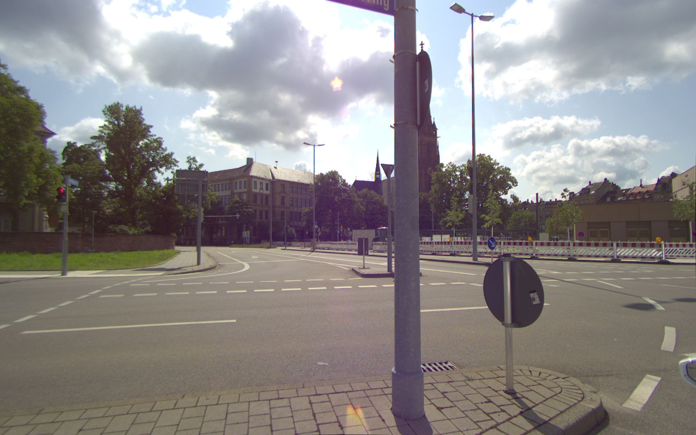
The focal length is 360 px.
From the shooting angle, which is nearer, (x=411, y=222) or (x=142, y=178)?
(x=411, y=222)

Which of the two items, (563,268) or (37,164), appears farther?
(37,164)

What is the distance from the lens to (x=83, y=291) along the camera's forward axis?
27.9 ft

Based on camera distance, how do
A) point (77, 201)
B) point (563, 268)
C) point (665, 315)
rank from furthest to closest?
point (77, 201), point (563, 268), point (665, 315)

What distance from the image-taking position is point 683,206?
25931 millimetres

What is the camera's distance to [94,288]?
8941mm

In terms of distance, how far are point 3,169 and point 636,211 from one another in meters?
57.8

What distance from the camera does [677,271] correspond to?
12526 millimetres

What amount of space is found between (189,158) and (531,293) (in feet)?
208

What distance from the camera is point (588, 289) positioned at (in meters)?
8.72

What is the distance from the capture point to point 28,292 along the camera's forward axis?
8.43 metres

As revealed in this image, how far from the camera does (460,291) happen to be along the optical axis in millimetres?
8414

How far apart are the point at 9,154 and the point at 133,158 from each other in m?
24.0

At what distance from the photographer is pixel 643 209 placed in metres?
33.0

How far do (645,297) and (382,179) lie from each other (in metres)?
8.01

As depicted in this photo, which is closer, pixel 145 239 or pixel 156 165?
pixel 145 239

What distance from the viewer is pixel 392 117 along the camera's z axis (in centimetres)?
276

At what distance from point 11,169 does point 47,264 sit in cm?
2558

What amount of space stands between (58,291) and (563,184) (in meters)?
33.6

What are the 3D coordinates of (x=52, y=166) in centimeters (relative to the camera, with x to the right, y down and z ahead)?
(-3208, -548, 3832)

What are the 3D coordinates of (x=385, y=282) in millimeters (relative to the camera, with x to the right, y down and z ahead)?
(978, 1668, 9945)

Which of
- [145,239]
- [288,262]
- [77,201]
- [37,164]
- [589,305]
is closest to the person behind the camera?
[589,305]

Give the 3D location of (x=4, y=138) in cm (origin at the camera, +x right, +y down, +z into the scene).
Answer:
(-3084, -700, 3182)
